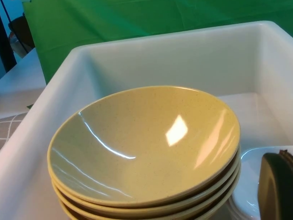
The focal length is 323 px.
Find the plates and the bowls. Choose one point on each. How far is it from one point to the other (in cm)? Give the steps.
Plates: at (250, 173), depth ≈ 40.6 cm
Bowls: at (143, 140), depth ≈ 42.4 cm
Offset across the image ≈ 14.1 cm
Depth offset = 42.4 - 40.6 = 1.8 cm
Distance = √(offset across the image² + depth offset²) = √(14.1² + 1.8²) = 14.2 cm
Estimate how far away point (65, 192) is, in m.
0.292
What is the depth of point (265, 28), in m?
0.615
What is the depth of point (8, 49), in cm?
92.7
